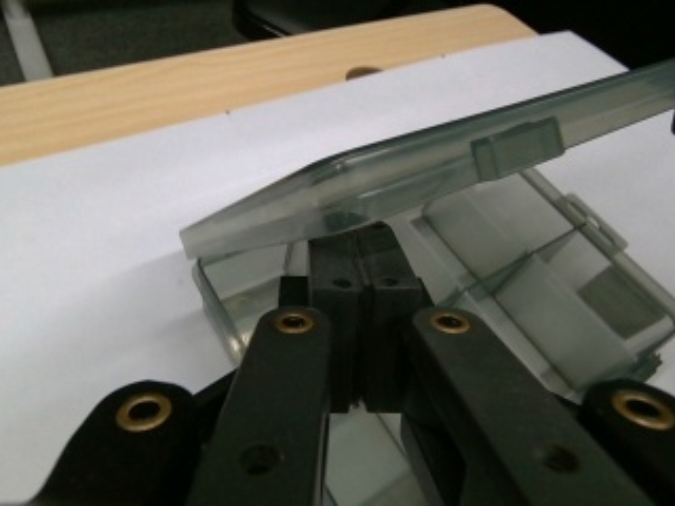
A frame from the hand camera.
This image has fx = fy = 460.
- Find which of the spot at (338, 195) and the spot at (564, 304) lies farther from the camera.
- the spot at (564, 304)
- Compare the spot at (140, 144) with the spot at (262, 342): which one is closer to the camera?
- the spot at (262, 342)
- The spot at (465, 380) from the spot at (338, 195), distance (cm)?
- about 4.0 cm
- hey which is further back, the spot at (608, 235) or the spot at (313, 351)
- the spot at (608, 235)
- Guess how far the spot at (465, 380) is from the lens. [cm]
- about 6.2 cm
